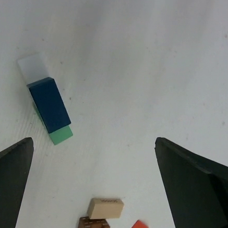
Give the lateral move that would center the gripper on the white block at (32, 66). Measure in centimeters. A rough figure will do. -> 8 cm left
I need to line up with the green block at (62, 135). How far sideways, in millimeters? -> 47 mm left
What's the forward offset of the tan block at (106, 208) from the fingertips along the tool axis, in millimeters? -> Approx. 11 mm
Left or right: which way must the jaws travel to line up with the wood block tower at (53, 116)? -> Left
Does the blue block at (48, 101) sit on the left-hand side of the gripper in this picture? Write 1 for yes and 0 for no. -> 1
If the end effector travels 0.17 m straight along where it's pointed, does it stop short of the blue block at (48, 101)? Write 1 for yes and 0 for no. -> 0
